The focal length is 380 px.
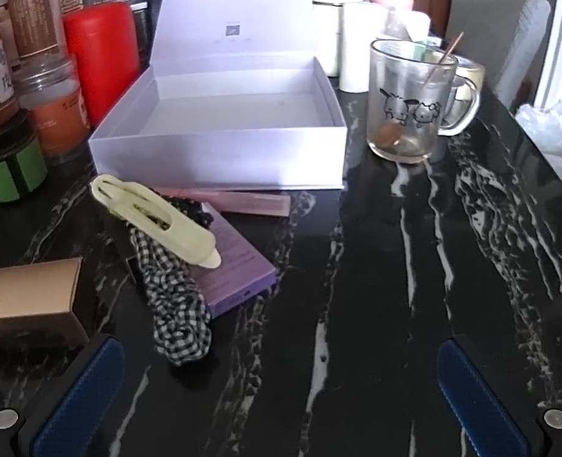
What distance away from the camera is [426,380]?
193 mm

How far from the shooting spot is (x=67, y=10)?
408mm

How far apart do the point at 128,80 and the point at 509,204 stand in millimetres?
450

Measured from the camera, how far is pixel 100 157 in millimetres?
302

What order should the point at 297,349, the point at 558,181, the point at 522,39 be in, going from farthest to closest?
1. the point at 522,39
2. the point at 558,181
3. the point at 297,349

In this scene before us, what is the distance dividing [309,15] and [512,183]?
13.60 inches

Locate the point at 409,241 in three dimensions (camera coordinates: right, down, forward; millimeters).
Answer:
(98, 10, 279)

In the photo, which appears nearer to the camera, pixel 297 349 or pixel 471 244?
pixel 297 349

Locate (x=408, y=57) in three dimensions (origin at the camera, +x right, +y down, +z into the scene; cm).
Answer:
(13.0, -17.4, 34.4)

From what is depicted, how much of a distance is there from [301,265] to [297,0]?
0.411m

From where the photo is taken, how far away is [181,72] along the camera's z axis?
465 millimetres

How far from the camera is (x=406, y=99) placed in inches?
12.31

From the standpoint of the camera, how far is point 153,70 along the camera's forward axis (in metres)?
0.458

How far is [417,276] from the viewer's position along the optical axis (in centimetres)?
25.2

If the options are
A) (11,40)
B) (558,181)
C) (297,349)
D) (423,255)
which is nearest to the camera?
(297,349)

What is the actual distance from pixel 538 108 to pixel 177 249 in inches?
85.51

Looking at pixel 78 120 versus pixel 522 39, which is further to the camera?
pixel 522 39

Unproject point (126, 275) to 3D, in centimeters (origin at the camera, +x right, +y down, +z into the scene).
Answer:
(-11.1, 3.3, 25.5)

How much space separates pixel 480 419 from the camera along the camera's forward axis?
0.076m

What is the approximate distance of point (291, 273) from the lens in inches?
10.13

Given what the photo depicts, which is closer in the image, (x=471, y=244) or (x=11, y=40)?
(x=471, y=244)

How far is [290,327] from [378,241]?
0.332 ft

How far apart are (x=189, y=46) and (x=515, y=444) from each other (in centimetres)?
52.2
